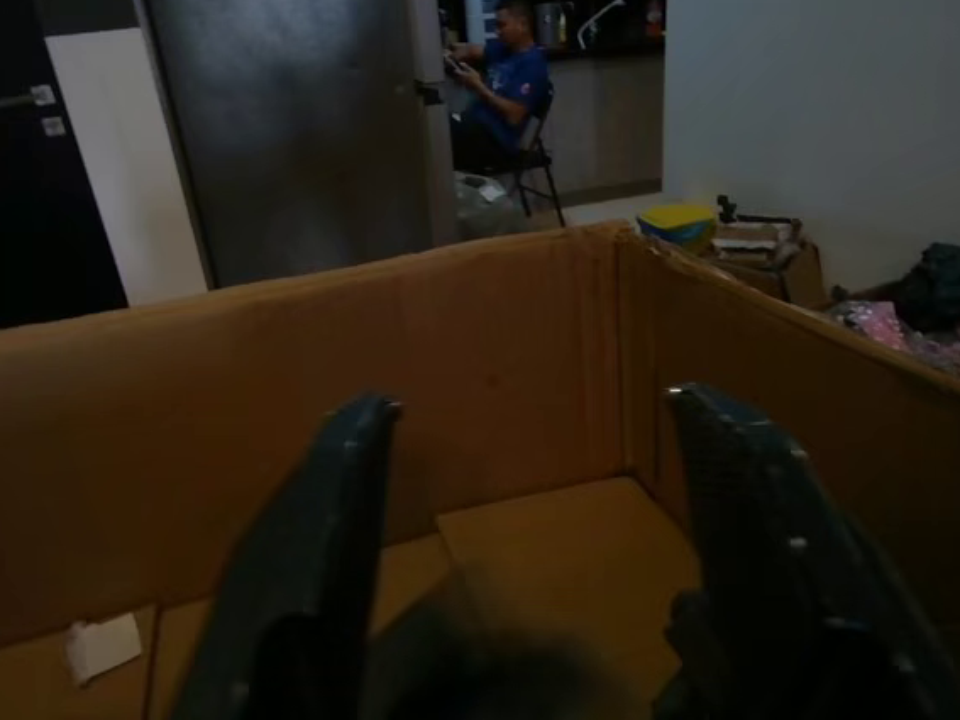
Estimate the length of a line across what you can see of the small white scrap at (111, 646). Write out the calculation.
True size ~ 5.0 cm
Endpoints: (66, 657), (141, 640)
Apparent size = sqrt((141 - 66)**2 + (657 - 640)**2) = 77 px
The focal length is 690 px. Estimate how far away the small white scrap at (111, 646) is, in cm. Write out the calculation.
Depth = focal length * true size / apparent size = 690 * 5.0 / 77 = 44.8 cm
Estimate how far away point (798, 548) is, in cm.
7.5
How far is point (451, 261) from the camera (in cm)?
49.3
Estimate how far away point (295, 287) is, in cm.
47.2
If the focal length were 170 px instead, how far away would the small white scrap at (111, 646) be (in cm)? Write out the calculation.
Depth = focal length * true size / apparent size = 170 * 5.0 / 77 = 11.0 cm
